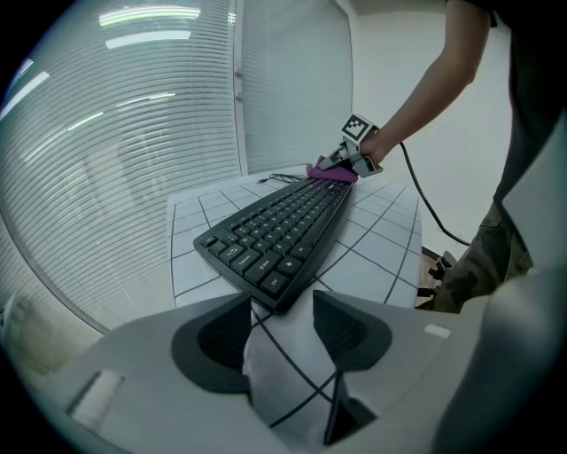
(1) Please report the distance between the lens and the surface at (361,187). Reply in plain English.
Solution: In camera coordinates, the surface at (361,187) has a depth of 0.415 metres.
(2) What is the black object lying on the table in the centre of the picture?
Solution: It is a computer keyboard.
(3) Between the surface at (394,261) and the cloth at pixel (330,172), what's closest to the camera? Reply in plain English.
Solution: For the surface at (394,261) versus the cloth at pixel (330,172), closer to the camera is the surface at (394,261).
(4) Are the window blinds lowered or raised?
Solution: Lowered
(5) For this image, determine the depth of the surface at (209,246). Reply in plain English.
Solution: The image puts the surface at (209,246) at a depth of 0.145 metres.
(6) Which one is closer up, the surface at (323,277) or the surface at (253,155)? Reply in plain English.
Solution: Of the surface at (323,277) and the surface at (253,155), the shallower in depth is the surface at (323,277).
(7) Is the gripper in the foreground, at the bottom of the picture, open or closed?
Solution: The gripper in the foreground is open.
